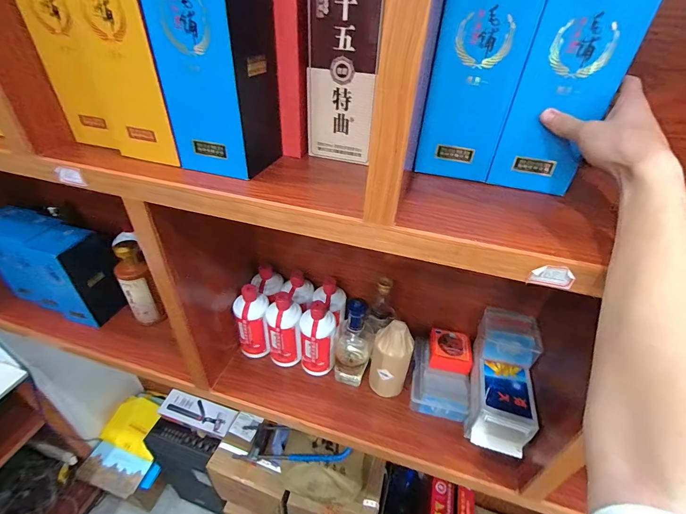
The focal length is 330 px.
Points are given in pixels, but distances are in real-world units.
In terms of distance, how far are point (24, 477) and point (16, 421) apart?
69.0cm

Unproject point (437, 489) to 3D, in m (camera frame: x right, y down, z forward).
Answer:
(0.294, 0.727, 1.025)

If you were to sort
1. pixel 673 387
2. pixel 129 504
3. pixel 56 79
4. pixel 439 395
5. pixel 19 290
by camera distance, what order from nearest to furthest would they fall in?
pixel 673 387 < pixel 56 79 < pixel 439 395 < pixel 19 290 < pixel 129 504

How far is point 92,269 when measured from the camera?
849 mm

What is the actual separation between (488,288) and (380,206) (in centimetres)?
48.8

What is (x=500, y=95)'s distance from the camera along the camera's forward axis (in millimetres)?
389

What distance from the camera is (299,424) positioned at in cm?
73.1

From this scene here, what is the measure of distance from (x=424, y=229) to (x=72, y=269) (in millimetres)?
895

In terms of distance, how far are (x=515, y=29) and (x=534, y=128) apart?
11.1cm

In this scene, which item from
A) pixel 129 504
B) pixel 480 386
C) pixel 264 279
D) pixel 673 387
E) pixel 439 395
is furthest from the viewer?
pixel 129 504

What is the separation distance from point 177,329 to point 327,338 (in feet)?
0.938

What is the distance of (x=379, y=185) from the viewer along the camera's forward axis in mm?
318

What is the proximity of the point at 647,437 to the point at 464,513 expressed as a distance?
1.016 meters

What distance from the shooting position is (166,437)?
1211mm

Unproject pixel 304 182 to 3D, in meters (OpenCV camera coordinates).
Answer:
(-0.055, -0.105, 0.461)

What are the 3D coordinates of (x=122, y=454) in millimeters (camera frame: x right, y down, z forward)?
(-971, 873, 1448)

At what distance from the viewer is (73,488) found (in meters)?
1.512

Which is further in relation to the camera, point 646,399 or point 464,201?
point 464,201

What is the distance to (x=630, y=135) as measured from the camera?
0.305m

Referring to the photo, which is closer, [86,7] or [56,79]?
[86,7]

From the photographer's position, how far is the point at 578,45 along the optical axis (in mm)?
345

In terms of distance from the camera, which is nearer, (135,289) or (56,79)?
(56,79)

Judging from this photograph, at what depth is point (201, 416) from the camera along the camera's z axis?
1196 mm
